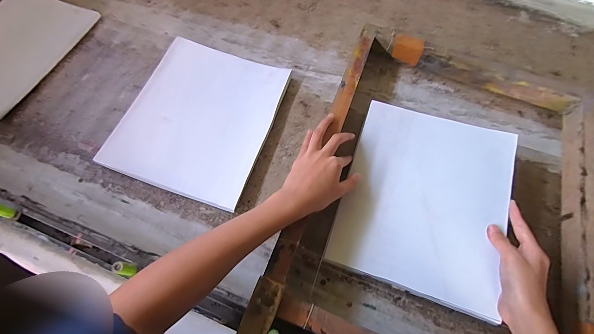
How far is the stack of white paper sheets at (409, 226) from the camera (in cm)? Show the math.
Edge pixels: (327, 239), (500, 290)
True size ≈ 25.8 cm
Apparent size = √((500 - 327)² + (290 - 239)²) = 180 px
Focal length ≈ 300 px
Distance from the camera = focal length × true size / apparent size = 300 × 25.8 / 180 = 43.0 cm
